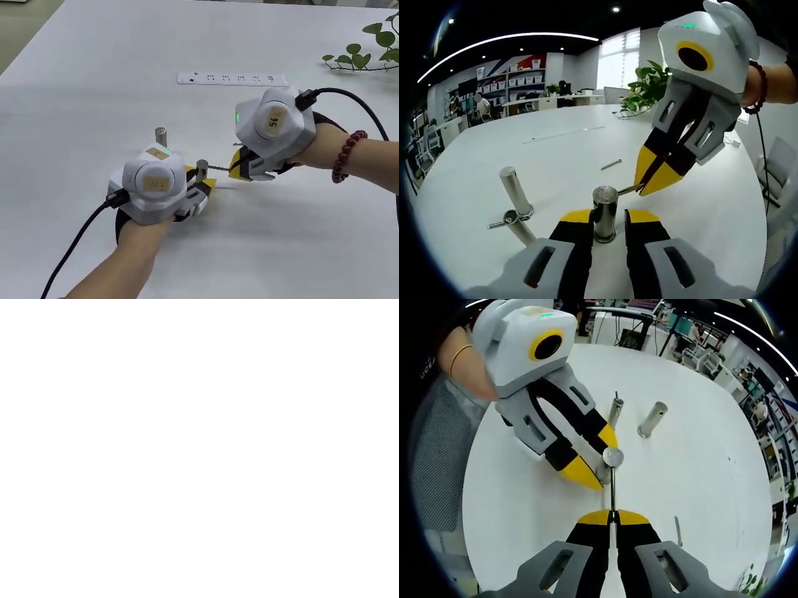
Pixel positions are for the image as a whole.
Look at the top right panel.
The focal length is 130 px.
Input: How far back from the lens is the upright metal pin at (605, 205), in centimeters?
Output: 9.0 centimeters.
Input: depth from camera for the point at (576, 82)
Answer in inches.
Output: 203.4 inches.
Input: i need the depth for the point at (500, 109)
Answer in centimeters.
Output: 335.7 centimeters.
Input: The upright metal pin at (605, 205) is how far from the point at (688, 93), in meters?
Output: 0.122 meters.
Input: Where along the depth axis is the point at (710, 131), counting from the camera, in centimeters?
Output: 8.8 centimeters.
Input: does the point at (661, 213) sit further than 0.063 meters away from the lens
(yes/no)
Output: Yes.
